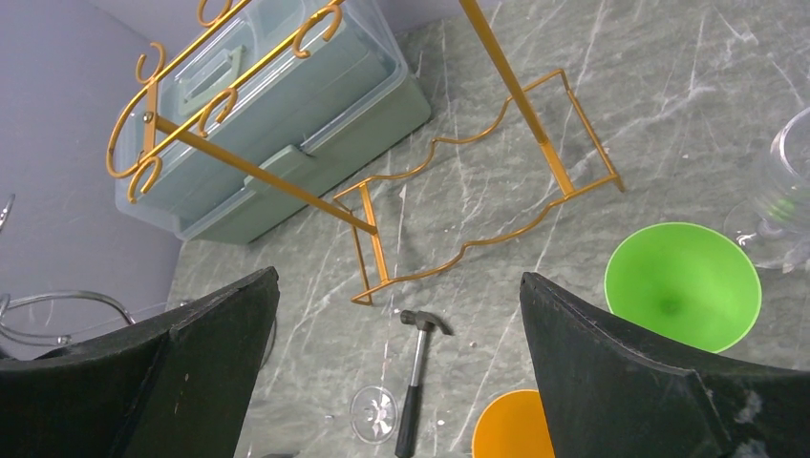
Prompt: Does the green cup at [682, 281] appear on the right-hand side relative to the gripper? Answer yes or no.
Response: Yes

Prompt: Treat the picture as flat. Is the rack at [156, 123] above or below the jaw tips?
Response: Above

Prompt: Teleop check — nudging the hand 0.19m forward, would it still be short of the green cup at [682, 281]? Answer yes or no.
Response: No

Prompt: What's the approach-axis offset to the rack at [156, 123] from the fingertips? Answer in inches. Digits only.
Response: 6.5

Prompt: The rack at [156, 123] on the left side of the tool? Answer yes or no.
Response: Yes

